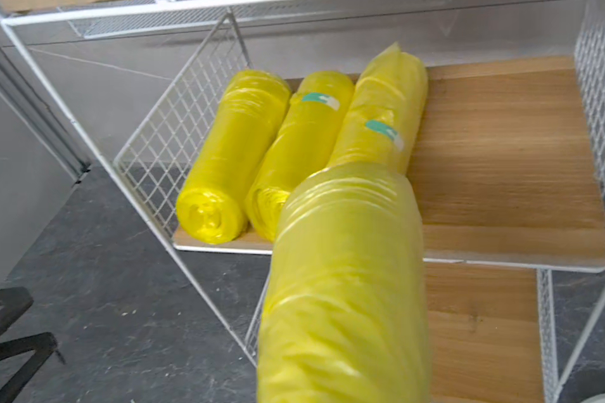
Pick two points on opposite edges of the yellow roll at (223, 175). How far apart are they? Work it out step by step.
True size ≈ 13.4 cm
Edge pixels: (201, 241), (260, 71)
Size in pixels = √((260 − 201)² + (241 − 71)²) = 180 px
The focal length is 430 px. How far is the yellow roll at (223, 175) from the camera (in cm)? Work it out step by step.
Depth = focal length × true size / size in pixels = 430 × 13.4 / 180 = 32.0 cm
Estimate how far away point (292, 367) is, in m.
0.088
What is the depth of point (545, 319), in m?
0.443
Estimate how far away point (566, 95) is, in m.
0.319
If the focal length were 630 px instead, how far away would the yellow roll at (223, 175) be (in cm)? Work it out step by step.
Depth = focal length × true size / size in pixels = 630 × 13.4 / 180 = 46.9 cm
